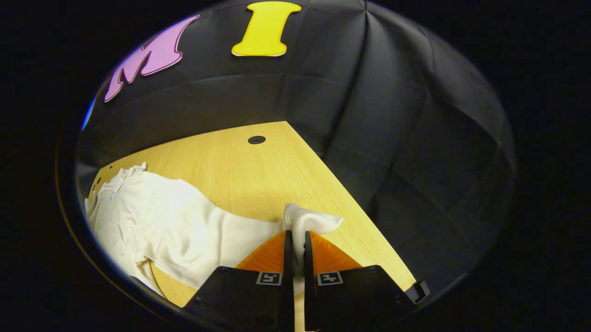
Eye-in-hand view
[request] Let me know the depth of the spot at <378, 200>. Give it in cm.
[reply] Looks like 57.1 cm.
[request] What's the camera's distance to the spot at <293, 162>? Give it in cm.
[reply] I'd estimate 33.5 cm.
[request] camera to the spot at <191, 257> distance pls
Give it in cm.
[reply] It's roughly 12.1 cm from the lens.
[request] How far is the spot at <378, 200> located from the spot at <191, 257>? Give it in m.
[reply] Roughly 0.675 m.
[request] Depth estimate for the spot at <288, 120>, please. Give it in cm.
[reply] Maybe 57.0 cm.
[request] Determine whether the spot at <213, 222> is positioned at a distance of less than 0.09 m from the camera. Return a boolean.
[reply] False
